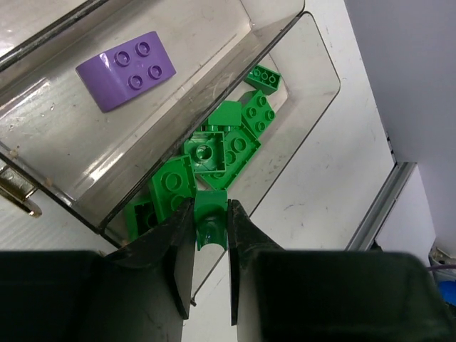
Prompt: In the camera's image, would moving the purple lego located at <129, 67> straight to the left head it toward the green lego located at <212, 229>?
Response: no

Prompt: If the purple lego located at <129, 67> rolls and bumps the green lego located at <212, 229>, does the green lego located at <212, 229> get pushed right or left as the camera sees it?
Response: right

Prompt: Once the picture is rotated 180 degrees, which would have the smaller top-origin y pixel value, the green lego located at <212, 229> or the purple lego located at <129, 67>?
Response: the green lego

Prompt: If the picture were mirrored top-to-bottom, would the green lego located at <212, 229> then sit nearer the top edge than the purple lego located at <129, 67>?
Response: yes

